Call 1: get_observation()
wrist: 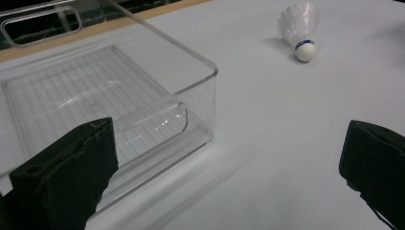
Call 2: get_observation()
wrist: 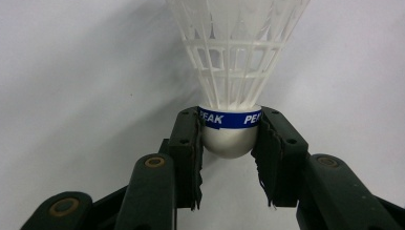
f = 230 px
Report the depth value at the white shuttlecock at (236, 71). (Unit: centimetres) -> ~6.8 cm
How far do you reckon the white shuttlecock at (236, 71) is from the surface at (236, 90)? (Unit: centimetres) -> ~0.6 cm
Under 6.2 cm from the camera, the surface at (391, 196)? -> no
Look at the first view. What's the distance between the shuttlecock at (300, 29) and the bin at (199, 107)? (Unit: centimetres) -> ~22.9 cm
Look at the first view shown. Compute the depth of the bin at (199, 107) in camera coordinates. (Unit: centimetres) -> ~18.2 cm
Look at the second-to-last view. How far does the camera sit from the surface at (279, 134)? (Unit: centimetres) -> ~22.7 cm
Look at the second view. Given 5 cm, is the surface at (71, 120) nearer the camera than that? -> no
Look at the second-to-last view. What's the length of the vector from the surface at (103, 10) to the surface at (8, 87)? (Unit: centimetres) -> ~15.8 cm
